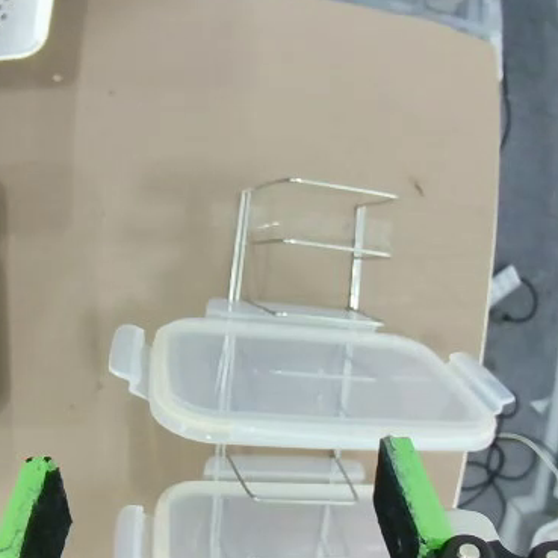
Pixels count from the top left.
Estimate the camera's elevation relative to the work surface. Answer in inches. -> 15 in.
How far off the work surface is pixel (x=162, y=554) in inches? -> 4 in.
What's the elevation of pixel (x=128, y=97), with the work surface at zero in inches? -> 0 in.
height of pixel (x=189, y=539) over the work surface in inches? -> 3 in.
